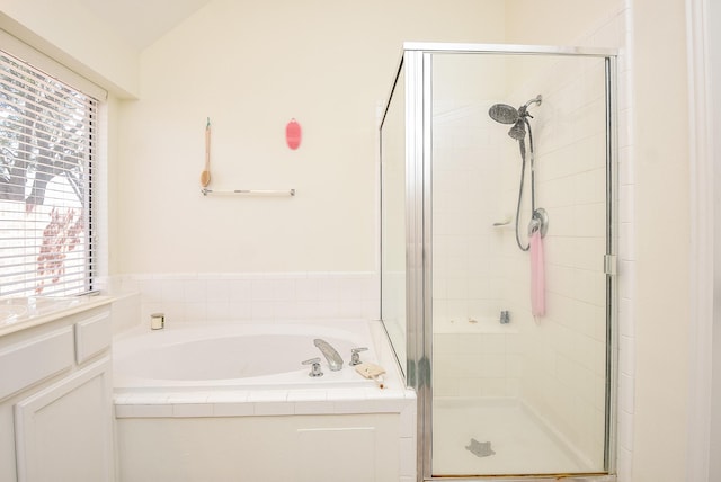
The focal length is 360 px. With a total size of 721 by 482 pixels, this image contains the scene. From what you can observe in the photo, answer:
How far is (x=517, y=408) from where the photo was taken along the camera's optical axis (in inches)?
54.3

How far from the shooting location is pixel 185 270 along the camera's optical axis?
2363 mm

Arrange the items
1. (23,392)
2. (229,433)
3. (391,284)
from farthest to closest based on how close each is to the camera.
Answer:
(391,284)
(229,433)
(23,392)

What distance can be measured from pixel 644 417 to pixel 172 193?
8.70 ft

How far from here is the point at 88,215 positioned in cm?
216

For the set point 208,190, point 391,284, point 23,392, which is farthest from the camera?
point 208,190

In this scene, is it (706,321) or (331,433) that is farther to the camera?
(331,433)

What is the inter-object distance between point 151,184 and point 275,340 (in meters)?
1.31

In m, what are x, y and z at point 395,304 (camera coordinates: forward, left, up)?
(1.77, -0.18, -0.32)

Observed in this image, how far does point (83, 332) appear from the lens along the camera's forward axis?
1.12 meters

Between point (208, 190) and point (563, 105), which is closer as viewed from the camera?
point (563, 105)

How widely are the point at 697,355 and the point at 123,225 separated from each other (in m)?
2.88

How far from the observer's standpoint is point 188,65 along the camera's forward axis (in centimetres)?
233

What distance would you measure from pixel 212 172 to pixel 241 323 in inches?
39.7

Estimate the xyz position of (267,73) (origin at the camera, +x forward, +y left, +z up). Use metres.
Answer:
(2.36, 0.62, 1.11)

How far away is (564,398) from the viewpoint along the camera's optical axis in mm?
1409

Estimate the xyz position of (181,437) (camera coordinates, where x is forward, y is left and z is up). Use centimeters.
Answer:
(132, 66, -73)

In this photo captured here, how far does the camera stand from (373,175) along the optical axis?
239 centimetres

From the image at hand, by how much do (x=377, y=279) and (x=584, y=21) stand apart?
1723 millimetres

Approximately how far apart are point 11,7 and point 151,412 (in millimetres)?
1722

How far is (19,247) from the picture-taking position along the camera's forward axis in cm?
167

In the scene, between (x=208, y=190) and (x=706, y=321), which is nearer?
(x=706, y=321)

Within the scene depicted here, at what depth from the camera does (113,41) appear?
81.4 inches
